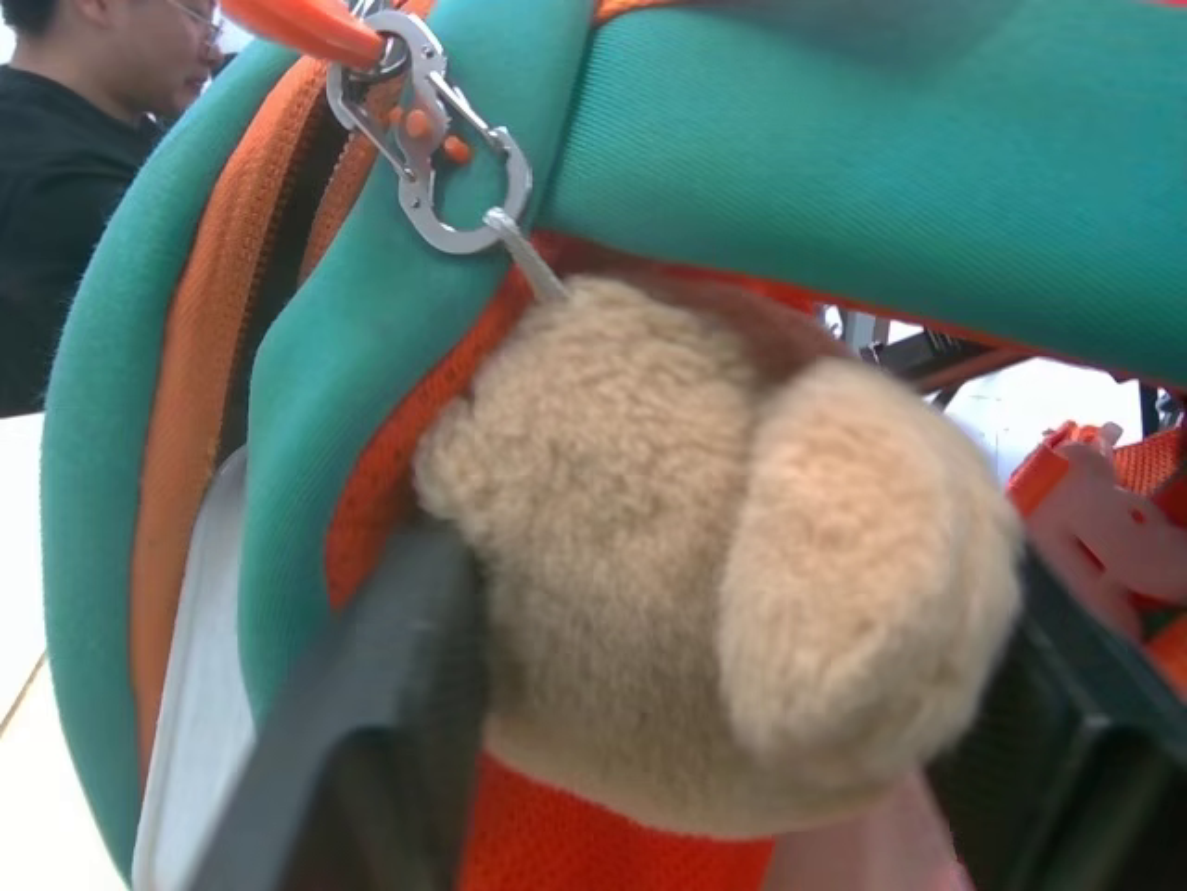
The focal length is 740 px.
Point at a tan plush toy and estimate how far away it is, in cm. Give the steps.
Location: (726, 555)
Edges: (415, 476), (990, 674)
Size in the image = √((990 − 415)² + (674 − 476)²) = 608 px
True size ≈ 6.0 cm
Depth = focal length × true size ÷ size in the image = 740 × 6.0 ÷ 608 = 7.3 cm
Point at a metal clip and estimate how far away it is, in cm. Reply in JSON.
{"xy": [429, 145], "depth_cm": 8.3}
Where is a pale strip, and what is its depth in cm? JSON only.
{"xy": [195, 687], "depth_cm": 9.9}
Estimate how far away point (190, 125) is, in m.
0.103
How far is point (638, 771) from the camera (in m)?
0.077
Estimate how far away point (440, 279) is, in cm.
8.2
